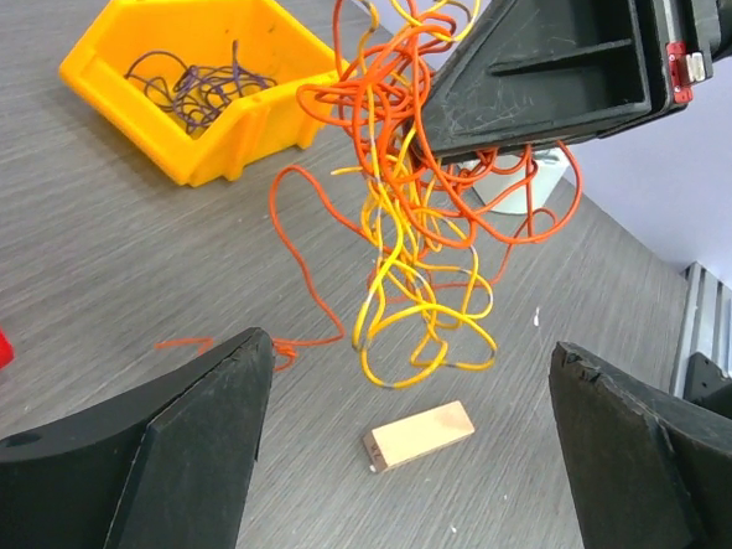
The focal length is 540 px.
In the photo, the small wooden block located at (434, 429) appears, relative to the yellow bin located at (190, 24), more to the right.
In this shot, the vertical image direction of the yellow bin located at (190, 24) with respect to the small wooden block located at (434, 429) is up.
